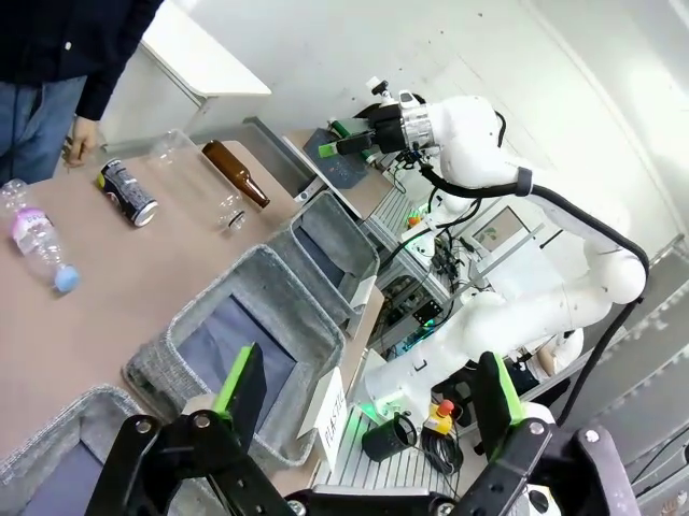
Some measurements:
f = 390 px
Judging by depth only, is the spot at pixel (422, 60) nearer to the viewer than the spot at pixel (421, 260)?
=> No
Depth of the spot at pixel (484, 51) minus depth of the spot at pixel (297, 272), in metres? Just the number.
=> 2.091
Checking: how far is the spot at pixel (320, 429) from my camera right now, in metres? Just the number.
=> 0.477
What depth does the camera see the spot at pixel (122, 198) at, in metres? Just the number.
=> 0.540
Need depth of the spot at pixel (291, 201) from the camera. Measure in metres. Just the number.
=> 1.031
How far apart, point to point, are the spot at pixel (421, 260) and the spot at pixel (291, 201), in metres? Just the number.
=> 1.007
Straight-line distance, the spot at pixel (297, 272) to the spot at pixel (422, 60), in metres? Just the number.
=> 2.938
